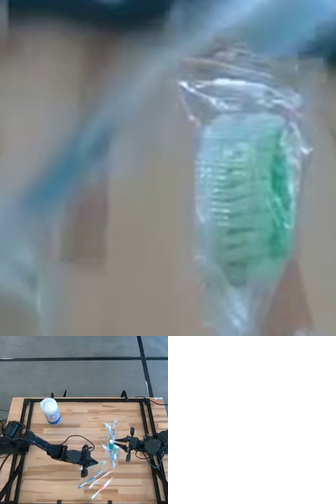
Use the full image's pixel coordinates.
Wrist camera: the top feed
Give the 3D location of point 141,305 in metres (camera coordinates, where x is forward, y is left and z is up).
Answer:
(0.278, 0.011, -0.056)

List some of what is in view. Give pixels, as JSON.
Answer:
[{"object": "green toothbrush", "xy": [243, 205]}]

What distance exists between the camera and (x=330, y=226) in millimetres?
341

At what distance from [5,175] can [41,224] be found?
0.403 feet

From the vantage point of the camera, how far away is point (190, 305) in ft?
0.927

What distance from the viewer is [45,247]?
0.294 meters

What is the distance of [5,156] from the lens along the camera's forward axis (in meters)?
0.338

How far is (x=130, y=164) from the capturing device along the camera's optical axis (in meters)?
0.352

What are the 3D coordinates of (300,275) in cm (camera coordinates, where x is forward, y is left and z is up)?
(31.0, -6.1, -4.9)

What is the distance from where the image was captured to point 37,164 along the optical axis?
338 millimetres

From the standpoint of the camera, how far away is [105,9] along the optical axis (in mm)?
454

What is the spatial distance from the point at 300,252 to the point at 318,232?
1.8 centimetres

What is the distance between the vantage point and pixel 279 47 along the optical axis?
0.167 meters
